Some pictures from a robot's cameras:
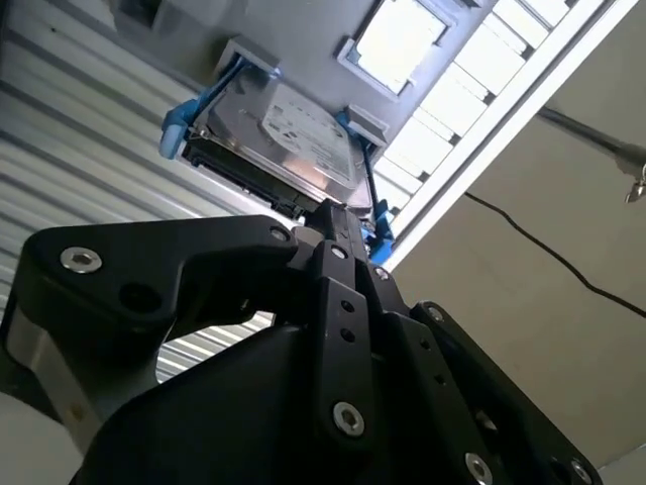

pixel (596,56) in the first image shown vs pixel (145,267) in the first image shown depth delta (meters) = 0.936
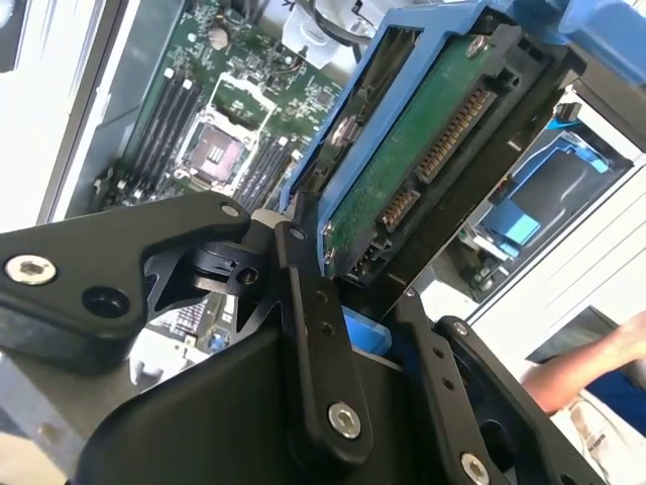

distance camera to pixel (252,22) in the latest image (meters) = 0.423
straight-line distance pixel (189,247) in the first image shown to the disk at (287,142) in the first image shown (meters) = 0.127
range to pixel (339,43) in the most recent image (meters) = 0.348
